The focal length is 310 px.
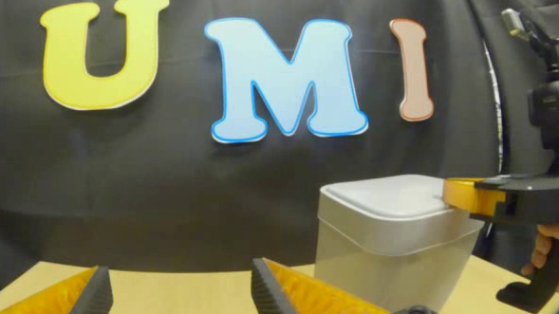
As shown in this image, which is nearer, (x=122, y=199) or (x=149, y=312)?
(x=149, y=312)

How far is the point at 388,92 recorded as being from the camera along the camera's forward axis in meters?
0.794

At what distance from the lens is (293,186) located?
73.9 centimetres

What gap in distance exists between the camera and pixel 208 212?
70.6 centimetres

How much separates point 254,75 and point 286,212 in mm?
382

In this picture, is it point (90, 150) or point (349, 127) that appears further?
point (349, 127)

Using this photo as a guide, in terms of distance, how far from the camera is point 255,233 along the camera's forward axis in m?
0.750

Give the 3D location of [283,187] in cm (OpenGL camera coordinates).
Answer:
(1.2, -8.2, -73.6)

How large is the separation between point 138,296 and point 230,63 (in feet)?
2.097

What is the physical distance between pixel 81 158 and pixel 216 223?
375 millimetres

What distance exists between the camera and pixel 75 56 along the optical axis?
21.79 inches

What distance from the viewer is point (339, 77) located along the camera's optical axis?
740 millimetres

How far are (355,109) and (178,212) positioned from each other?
0.522 meters

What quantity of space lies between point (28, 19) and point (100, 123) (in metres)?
0.392

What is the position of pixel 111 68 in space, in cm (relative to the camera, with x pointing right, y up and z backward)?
(-37.8, 23.5, -59.3)

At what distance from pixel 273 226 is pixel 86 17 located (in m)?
0.760

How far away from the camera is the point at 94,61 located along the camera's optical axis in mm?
575

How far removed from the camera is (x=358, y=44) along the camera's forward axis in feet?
2.480

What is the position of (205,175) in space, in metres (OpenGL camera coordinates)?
(-0.171, -0.049, -0.692)

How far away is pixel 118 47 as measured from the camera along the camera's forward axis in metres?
0.591

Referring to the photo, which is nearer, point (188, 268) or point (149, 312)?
point (149, 312)
